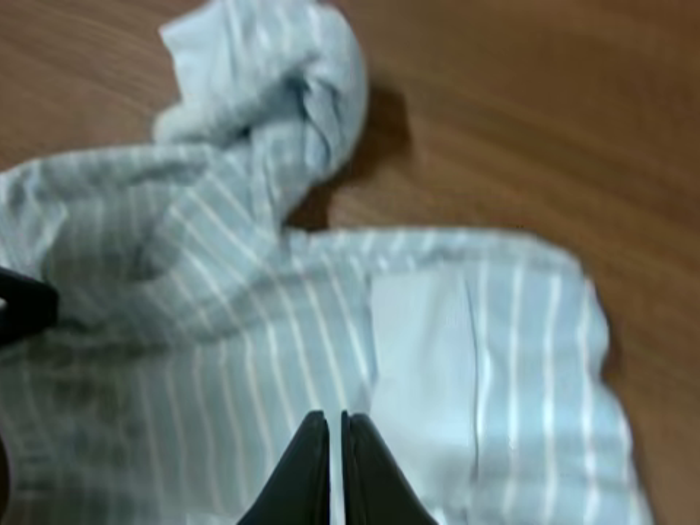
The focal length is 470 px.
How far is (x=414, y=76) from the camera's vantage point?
18.5 cm

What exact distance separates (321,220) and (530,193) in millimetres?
75

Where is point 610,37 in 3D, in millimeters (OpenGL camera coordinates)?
(95, 82, -171)

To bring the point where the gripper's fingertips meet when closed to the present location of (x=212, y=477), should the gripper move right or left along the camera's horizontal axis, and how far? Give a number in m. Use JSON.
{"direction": "left", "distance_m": 0.047}

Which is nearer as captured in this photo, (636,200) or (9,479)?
(636,200)

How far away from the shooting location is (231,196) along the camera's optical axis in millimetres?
178

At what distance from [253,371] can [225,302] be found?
0.088ft

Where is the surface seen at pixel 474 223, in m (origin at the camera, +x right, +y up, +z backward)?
(0.044, 0.014, -0.166)

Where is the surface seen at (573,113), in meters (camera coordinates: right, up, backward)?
(0.079, 0.053, -0.168)

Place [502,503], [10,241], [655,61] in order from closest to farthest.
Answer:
1. [502,503]
2. [655,61]
3. [10,241]

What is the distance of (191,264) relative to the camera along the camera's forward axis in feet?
0.59

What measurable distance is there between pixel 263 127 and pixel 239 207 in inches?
1.25

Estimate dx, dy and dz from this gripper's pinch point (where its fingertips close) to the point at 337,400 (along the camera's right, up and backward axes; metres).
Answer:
(-0.003, -0.012, -0.066)

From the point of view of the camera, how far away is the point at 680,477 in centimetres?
13.7

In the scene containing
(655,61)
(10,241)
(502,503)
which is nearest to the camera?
(502,503)

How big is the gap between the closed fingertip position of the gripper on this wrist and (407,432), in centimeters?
6.3

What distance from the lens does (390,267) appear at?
0.17 metres

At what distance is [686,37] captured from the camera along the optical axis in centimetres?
16.5

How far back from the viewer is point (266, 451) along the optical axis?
163 millimetres

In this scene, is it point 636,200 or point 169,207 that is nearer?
point 636,200

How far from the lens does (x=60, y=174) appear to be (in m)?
0.20

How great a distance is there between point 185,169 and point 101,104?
0.07 meters

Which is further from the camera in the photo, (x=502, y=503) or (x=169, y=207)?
(x=169, y=207)

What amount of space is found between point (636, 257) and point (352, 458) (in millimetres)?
126

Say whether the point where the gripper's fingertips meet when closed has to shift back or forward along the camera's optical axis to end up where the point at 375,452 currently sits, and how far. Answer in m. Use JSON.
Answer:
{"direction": "back", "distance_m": 0.021}

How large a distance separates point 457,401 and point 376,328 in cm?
3.5

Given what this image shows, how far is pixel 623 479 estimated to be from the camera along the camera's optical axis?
0.14 meters
